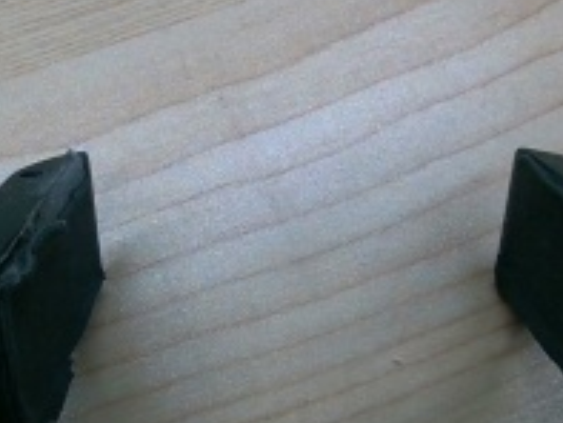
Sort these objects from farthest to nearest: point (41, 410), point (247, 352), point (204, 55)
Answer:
point (204, 55) > point (247, 352) > point (41, 410)

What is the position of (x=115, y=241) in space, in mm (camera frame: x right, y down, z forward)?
(-29, 5, 108)

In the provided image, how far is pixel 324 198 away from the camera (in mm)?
113

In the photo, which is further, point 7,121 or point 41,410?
point 7,121

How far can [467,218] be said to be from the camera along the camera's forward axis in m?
0.113

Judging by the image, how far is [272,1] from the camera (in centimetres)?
13.3

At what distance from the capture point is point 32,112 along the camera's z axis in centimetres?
11.9

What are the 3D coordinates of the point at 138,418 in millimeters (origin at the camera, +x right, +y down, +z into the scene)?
(-22, 32, 96)

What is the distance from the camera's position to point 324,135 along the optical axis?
11.9 cm

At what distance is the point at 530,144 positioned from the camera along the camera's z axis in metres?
0.120

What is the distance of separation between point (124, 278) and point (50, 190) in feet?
0.092

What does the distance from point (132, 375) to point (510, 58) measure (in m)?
0.096

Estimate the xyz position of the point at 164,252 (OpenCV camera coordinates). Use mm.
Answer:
(-20, 7, 107)

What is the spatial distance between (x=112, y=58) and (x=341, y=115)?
0.048 metres

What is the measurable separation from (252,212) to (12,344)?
0.175 feet

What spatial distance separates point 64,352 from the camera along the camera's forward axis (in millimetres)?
80

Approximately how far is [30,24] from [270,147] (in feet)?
0.191

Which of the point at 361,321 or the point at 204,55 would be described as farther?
the point at 204,55

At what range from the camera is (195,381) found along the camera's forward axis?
3.87 inches

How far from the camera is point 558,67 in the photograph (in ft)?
0.422

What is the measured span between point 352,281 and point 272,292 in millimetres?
14

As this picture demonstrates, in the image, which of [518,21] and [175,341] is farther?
[518,21]

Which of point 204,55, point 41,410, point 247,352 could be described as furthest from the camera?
point 204,55
